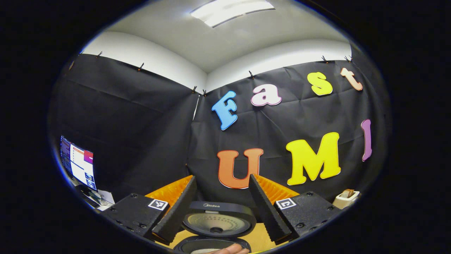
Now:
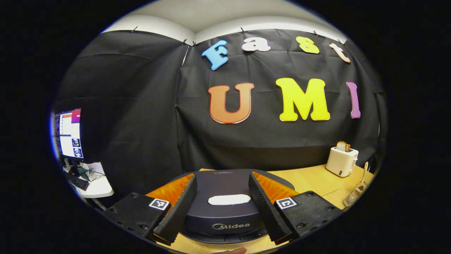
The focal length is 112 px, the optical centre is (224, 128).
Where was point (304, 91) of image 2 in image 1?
[316, 152]
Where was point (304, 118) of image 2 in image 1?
[313, 179]
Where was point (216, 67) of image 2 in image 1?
[226, 127]
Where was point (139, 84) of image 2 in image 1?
[149, 138]
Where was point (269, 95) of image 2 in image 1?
[277, 161]
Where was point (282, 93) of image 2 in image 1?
[292, 158]
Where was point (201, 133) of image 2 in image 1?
[209, 193]
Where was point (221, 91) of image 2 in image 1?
[230, 157]
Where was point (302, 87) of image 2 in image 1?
[314, 148]
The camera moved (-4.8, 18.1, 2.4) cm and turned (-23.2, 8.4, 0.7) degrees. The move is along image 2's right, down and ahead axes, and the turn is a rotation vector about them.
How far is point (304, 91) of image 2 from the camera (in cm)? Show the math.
Match in image 1: (316, 152)
Lens distortion: too large to triangulate
Estimated depth ~ 48.9 cm
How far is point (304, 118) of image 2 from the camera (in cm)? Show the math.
Match in image 1: (313, 179)
Lens distortion: too large to triangulate
Estimated depth ~ 50.8 cm
